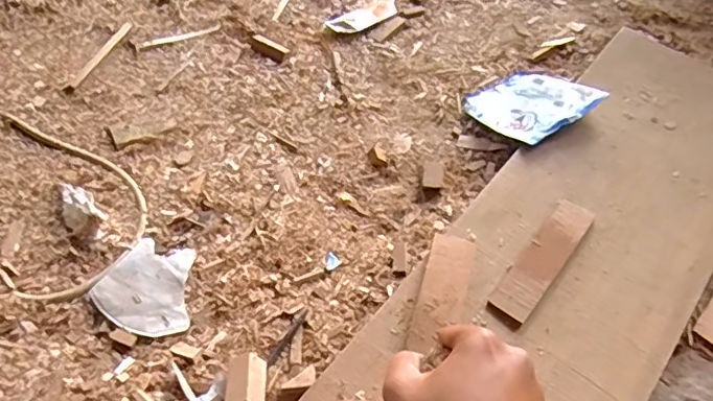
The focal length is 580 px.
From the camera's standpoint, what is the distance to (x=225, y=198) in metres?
0.782

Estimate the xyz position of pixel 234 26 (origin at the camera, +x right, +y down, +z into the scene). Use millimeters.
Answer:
(-210, -300, 1003)

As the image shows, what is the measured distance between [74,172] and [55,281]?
16.6 cm

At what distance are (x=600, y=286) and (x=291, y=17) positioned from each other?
26.68 inches

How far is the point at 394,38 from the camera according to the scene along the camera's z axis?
1.019m

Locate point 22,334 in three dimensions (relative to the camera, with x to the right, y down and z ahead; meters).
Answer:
(-0.381, 0.153, 0.664)

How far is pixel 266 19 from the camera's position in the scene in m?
1.014

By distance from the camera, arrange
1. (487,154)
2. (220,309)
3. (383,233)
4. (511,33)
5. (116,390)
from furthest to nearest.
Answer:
1. (511,33)
2. (487,154)
3. (383,233)
4. (220,309)
5. (116,390)

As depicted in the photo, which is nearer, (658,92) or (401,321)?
(401,321)

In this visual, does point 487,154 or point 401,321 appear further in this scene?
point 487,154

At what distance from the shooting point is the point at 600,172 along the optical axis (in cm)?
78.1

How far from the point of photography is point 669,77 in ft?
2.920

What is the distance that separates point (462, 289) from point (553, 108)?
1.124 ft

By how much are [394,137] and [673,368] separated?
474 millimetres

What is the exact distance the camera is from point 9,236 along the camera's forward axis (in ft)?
2.421

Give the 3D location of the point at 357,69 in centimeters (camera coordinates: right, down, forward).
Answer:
(0.1, -21.6, 96.1)

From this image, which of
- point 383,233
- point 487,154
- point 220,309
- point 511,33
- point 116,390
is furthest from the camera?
point 511,33

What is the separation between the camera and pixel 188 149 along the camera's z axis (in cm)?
83.7

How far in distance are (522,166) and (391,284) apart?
0.240m

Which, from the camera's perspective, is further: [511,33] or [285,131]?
[511,33]

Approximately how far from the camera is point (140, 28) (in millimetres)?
974

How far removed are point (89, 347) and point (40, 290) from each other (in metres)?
0.100

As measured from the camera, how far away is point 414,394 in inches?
13.56
